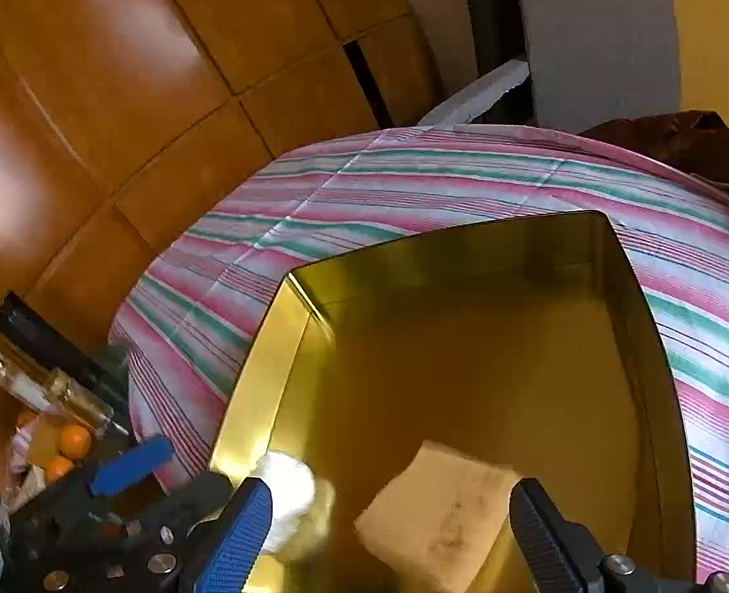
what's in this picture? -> A gripper reaching over a shiny gold tray that holds a crumpled white item and a flat tan piece, on a striped tablecloth.
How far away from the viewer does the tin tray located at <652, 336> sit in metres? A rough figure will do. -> about 0.17 m
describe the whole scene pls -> A gold-coloured metal tray sits on a table covered with a pink, green and white striped cloth, with a white lump and a tan piece with dark marks inside it. Gripper fingers with blue ribbed pads come in from the bottom edge. Behind the table are a brown tiled surface and some grey and yellow panels, with a few orange round things off to the left.
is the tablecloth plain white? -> No, it's striped.
